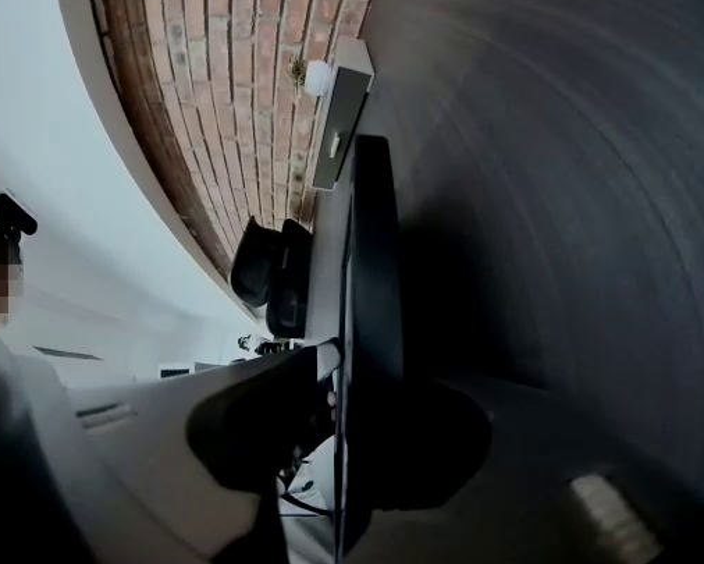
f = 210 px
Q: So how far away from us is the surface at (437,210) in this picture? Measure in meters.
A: 0.097
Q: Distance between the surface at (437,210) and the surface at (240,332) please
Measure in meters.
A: 4.495
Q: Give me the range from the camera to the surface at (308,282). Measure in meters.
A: 0.760
